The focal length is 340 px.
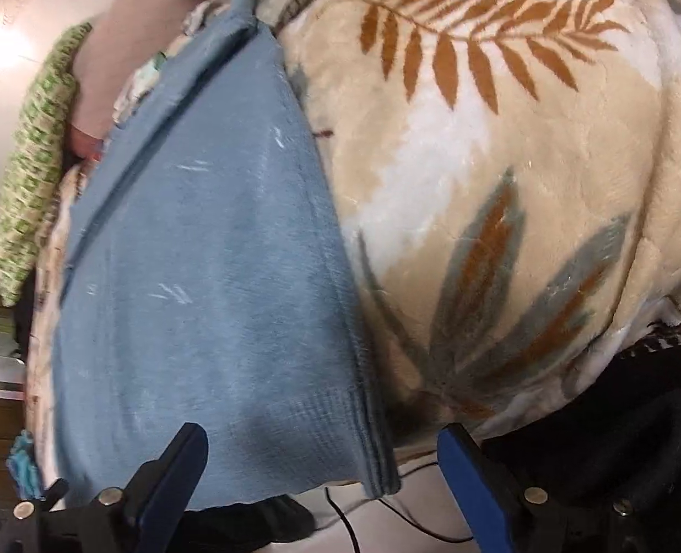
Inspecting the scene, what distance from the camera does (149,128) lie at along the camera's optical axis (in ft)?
1.01

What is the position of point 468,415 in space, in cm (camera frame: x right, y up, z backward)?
(5.1, -5.2, -11.8)

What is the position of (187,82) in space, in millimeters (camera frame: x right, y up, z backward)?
(-149, 206, -281)

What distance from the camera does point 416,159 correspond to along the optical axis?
0.448 feet

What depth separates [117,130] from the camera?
500 mm

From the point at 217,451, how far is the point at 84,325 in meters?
0.29

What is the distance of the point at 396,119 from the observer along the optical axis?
14.7 centimetres

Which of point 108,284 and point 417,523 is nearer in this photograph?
point 108,284

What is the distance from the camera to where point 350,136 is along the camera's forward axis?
0.528ft

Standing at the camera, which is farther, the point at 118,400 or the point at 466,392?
the point at 118,400

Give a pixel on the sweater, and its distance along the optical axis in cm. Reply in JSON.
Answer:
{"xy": [215, 286], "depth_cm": 18.3}

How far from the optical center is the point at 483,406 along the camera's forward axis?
0.376ft

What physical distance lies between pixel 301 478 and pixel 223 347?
78 mm

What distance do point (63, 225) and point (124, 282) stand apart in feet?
1.93

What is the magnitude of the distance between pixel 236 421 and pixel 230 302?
0.06 m

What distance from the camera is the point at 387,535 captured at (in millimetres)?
483

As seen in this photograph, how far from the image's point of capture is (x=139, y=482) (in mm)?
65

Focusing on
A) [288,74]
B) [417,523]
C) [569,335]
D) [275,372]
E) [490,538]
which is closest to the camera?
[490,538]
